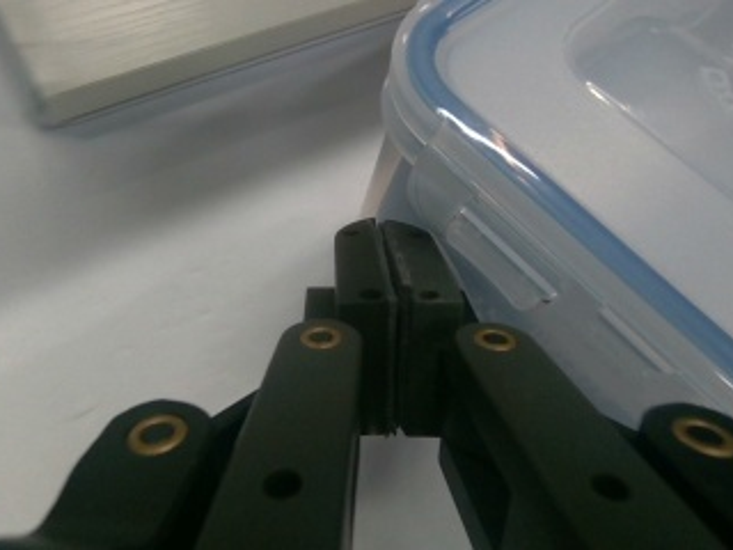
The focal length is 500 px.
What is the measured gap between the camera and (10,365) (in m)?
0.110

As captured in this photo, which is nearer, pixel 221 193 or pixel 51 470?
pixel 51 470

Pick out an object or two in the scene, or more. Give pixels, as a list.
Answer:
- container [640, 195]

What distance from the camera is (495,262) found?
3.72 inches

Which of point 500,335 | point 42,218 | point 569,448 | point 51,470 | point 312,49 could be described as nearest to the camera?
point 569,448

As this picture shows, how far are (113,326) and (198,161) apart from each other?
0.053 meters

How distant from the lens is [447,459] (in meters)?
0.081

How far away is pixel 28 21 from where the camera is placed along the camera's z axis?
0.436 feet

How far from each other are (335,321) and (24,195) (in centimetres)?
10.2

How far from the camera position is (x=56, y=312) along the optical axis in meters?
0.117

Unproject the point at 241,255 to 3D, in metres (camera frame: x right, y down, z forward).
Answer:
(-0.034, -0.005, 0.134)

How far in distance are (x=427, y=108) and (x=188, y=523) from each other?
7.4 cm

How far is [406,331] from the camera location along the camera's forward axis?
3.31 inches

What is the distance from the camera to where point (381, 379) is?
85 mm

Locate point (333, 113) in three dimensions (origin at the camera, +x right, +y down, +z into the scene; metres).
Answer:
(-0.011, -0.052, 0.161)

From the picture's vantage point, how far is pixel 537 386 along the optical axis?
6.7cm

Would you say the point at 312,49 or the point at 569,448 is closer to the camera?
the point at 569,448

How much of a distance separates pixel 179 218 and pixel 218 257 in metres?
0.016
